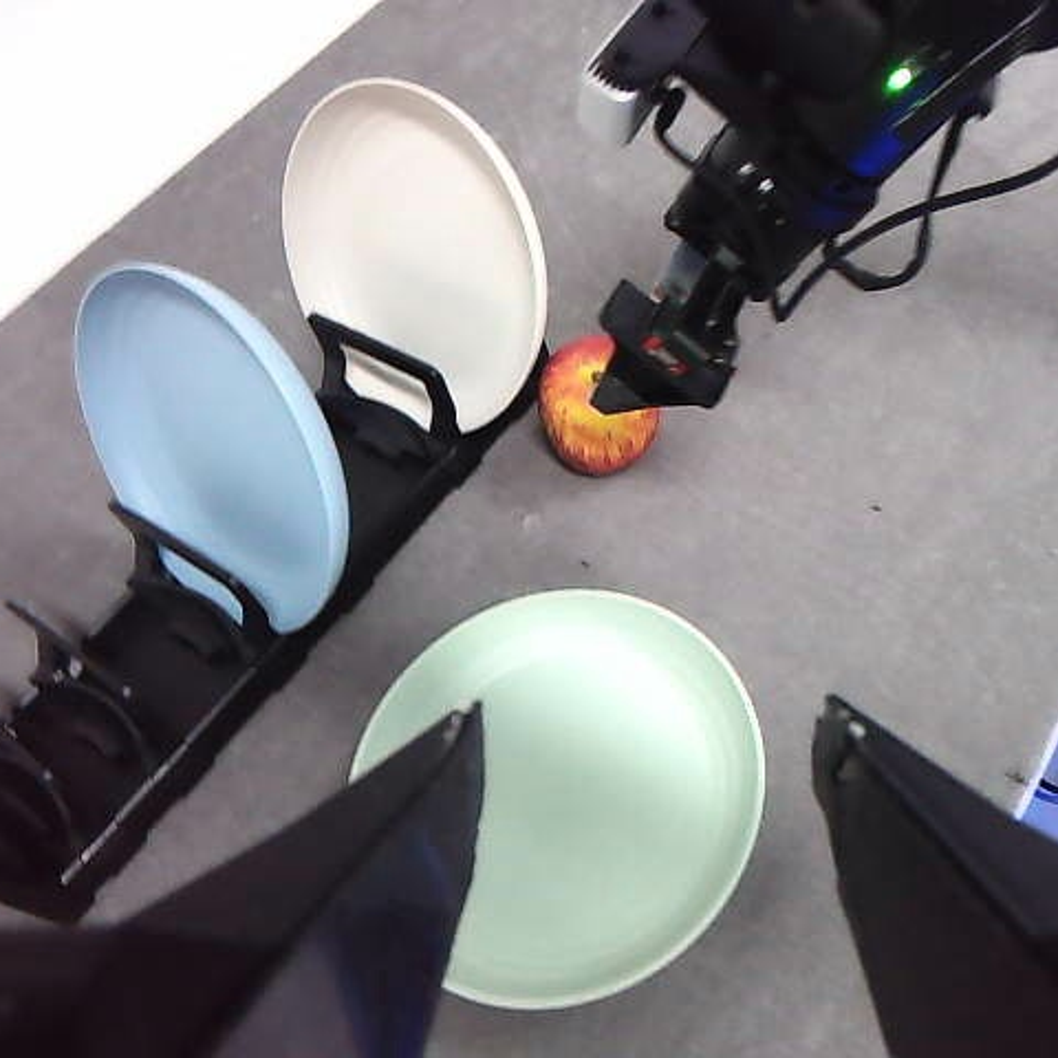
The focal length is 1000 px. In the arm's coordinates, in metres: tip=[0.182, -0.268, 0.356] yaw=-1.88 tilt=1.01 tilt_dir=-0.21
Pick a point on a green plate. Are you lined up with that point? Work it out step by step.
Green plate: pixel (565, 801)
Going straight down, the gripper lands: below the image
Offset right in the image ≈ -0.098 m
Offset up in the image ≈ 0.130 m
Image right, in the arm's axes = (cos(yaw), sin(yaw)) = (cos(-1.88), sin(-1.88)) = (-0.304, -0.953)
Image up, in the arm's axes = (-sin(yaw), cos(yaw)) = (0.953, -0.304)
Move = offset right × image right + offset up × image up = -0.098 × (-0.304, -0.953) + 0.130 × (0.953, -0.304) = (0.154, 0.054) m
Target = tip + move = (0.182, -0.268) + (0.154, 0.054) = (0.336, -0.214) m
Length of the move = √(0.154² + 0.054²) = 0.163 m
Lined up (within 0.02 m)? 0.163 ≥ 0.02, so no
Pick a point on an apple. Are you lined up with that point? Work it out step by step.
Apple: pixel (591, 417)
Going straight down, the gripper lands: below the image
Offset right in the image ≈ -0.077 m
Offset up in the image ≈ 0.321 m
Image right, in the arm's axes = (cos(yaw), sin(yaw)) = (cos(-1.88), sin(-1.88)) = (-0.304, -0.953)
Image up, in the arm's axes = (-sin(yaw), cos(yaw)) = (0.953, -0.304)
Move = offset right × image right + offset up × image up = -0.077 × (-0.304, -0.953) + 0.321 × (0.953, -0.304) = (0.329, -0.024) m
Target = tip + move = (0.182, -0.268) + (0.329, -0.024) = (0.511, -0.292) m
Length of the move = √(0.329² + (-0.024)²) = 0.330 m
Lined up (within 0.02 m)? 0.330 ≥ 0.02, so no
